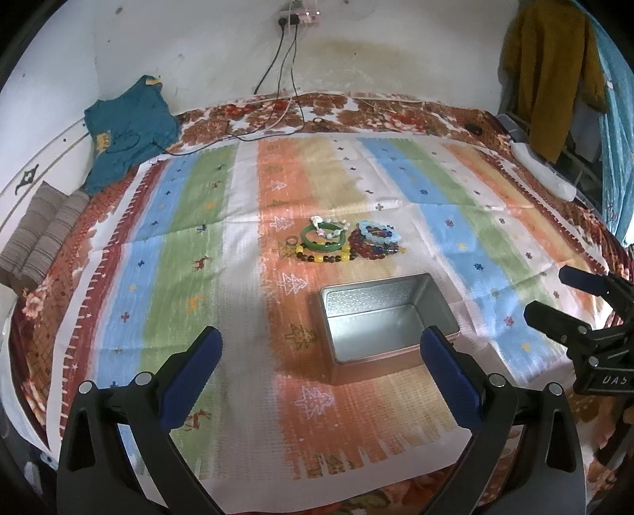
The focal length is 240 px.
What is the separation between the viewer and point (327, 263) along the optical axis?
0.373m

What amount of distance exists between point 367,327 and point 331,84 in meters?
1.035

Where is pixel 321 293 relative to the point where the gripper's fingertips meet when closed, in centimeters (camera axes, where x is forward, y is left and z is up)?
(12.6, 0.0, 0.1)

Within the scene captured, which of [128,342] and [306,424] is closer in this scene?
[306,424]

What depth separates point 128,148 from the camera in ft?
1.891

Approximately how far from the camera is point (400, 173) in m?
0.572

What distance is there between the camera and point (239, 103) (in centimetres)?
84.6

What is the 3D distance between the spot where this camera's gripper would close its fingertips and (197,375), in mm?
71

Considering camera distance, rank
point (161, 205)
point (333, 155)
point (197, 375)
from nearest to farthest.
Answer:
1. point (197, 375)
2. point (161, 205)
3. point (333, 155)

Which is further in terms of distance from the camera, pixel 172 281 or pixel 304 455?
pixel 172 281

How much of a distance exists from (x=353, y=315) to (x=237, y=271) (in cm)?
17.8

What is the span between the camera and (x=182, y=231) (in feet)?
1.315

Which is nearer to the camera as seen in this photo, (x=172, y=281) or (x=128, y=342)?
(x=128, y=342)

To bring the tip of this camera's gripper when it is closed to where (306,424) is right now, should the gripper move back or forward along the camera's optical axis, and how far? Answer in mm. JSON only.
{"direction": "forward", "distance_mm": 79}

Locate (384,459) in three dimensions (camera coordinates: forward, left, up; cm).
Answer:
(16.7, -6.0, -18.7)

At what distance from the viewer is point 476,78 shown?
2.685 ft

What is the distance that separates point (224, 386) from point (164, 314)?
14.4 cm

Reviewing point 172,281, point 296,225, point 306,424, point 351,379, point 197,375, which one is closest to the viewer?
point 197,375

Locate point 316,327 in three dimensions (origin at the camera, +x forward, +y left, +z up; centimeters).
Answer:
(29.9, 0.5, -8.3)

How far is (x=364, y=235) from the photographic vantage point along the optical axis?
1.322 feet

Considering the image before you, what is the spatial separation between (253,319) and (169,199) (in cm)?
39.0

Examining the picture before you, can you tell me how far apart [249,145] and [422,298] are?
0.623 metres

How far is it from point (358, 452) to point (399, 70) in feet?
4.225

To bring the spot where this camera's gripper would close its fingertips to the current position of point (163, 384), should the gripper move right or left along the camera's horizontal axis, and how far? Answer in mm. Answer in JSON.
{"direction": "left", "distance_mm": 53}

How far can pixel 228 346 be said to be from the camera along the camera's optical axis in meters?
0.268

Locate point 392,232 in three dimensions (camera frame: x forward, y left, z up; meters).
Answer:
(0.412, -0.126, 0.051)

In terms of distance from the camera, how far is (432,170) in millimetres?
603
